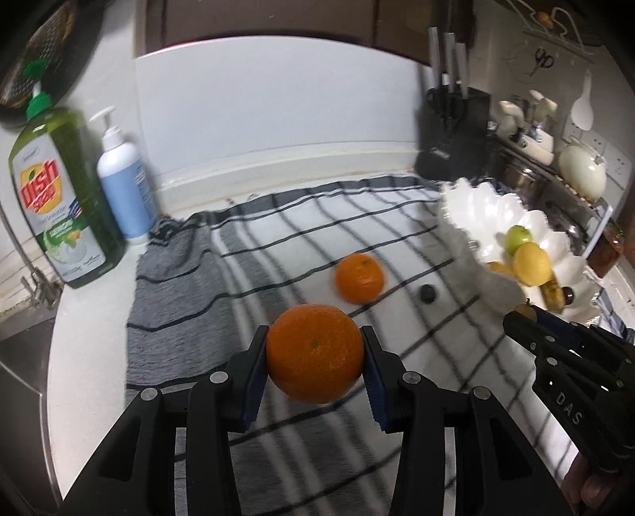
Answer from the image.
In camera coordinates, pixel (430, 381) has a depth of 7.0 centimeters.
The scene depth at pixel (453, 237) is 22.1 centimeters.
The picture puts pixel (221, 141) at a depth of 30.5 centimeters.
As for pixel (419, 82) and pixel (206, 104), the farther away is pixel (419, 82).
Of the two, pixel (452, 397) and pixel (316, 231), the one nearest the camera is pixel (452, 397).
